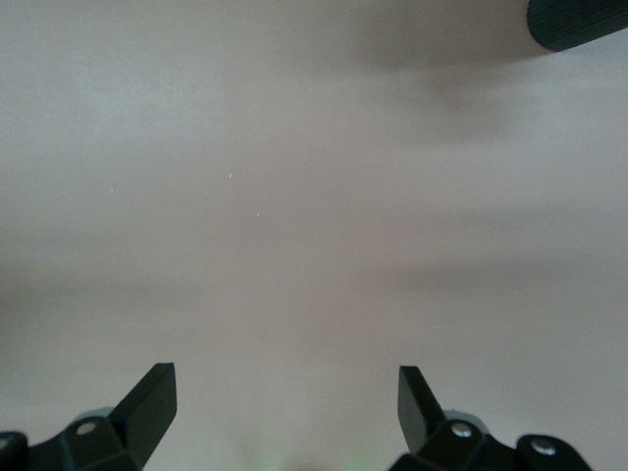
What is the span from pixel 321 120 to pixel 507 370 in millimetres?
492

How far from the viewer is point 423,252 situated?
0.56 m

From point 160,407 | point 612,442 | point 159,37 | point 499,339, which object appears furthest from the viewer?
point 612,442

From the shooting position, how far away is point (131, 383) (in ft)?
2.03

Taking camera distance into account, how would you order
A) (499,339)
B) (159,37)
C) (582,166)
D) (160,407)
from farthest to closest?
(499,339) > (582,166) > (159,37) > (160,407)

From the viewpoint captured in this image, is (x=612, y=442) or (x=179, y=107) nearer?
(x=179, y=107)

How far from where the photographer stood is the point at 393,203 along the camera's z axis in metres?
0.55

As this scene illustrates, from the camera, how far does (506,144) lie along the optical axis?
52.6 centimetres

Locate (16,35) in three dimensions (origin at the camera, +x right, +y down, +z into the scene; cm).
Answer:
(-39.2, -26.3, 49.3)

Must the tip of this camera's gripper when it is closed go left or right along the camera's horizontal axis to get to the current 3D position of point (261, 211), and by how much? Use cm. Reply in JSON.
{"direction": "left", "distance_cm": 6.8}

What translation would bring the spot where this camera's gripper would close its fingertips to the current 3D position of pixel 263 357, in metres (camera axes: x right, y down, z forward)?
(-0.074, 0.133, 0.443)

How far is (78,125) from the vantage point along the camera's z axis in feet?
1.71

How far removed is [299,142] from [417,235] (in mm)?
217

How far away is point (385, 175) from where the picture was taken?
53.6 cm

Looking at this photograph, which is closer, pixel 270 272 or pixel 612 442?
pixel 270 272

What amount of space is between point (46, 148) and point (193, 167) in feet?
0.68

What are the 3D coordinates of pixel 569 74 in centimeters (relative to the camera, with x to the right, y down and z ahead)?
(33.9, -21.8, 50.3)

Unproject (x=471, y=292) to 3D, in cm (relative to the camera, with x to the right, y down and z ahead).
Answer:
(23.7, 8.5, 57.9)

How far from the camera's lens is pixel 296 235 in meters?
0.56

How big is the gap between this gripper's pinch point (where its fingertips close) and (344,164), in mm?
406

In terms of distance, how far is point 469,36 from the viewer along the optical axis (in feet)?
1.61

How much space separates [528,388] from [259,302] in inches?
18.15

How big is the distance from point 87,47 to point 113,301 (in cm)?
36.1

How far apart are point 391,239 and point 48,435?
2.180ft

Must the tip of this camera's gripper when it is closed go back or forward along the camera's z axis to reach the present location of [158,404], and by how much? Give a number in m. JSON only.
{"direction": "back", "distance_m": 0.030}

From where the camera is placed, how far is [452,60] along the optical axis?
499 mm

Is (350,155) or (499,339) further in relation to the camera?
(499,339)
